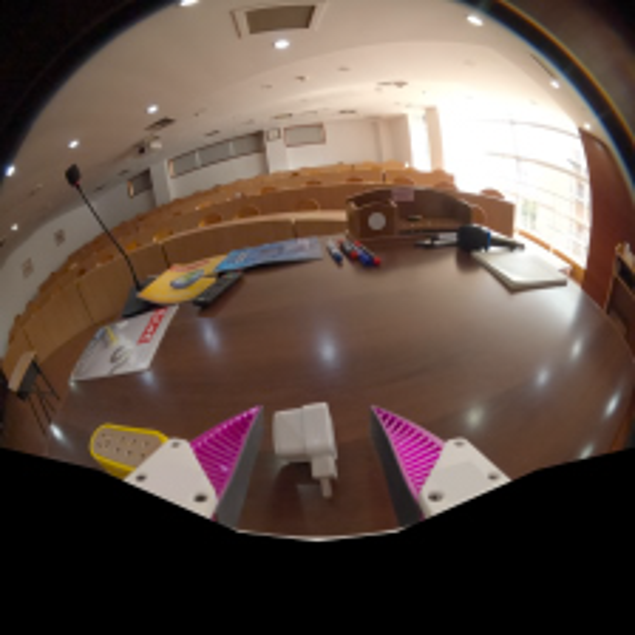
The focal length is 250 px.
From the lens, the point at (231, 415) is about 25 cm away.
Measured from the camera, the point at (443, 316) is 35 cm away.
The distance between the lens and the point at (233, 160) is 578 cm.
